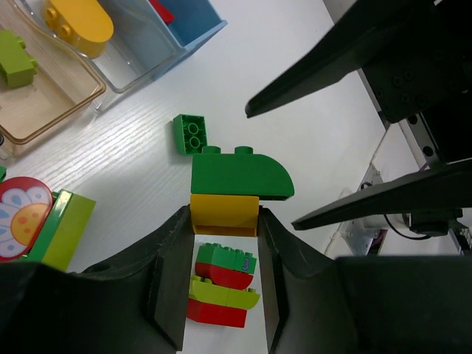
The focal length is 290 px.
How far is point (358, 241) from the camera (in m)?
0.538
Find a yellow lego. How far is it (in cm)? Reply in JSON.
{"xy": [226, 215], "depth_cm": 13.5}
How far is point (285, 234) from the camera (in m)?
0.103
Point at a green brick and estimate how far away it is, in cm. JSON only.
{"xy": [245, 262], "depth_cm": 33.6}
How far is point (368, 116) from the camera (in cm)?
65.3
